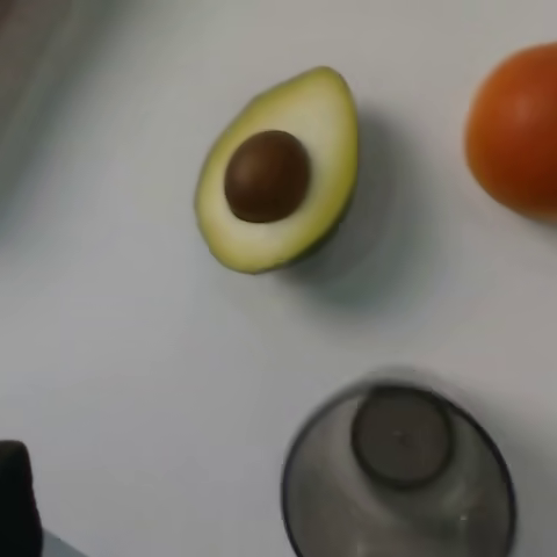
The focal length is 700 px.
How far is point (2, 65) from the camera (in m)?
0.34
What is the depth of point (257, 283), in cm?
31.6
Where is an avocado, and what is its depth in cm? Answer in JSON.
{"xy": [276, 182], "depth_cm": 27.0}
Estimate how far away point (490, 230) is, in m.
0.30
